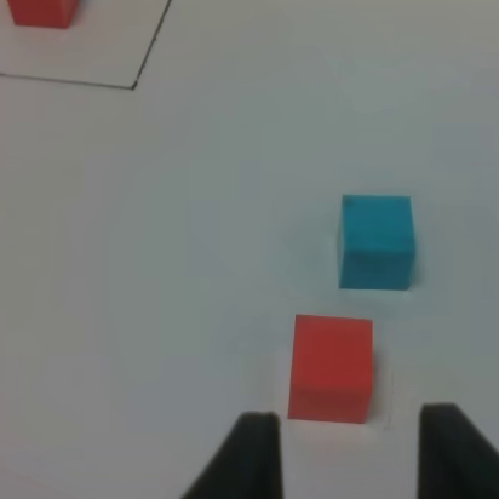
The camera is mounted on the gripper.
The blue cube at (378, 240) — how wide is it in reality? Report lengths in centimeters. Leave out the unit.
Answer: 4.3
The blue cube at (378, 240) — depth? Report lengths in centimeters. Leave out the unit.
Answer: 41.0
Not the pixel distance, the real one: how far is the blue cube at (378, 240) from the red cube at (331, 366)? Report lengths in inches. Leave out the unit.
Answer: 3.3
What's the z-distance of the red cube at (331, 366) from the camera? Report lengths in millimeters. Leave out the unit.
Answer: 362
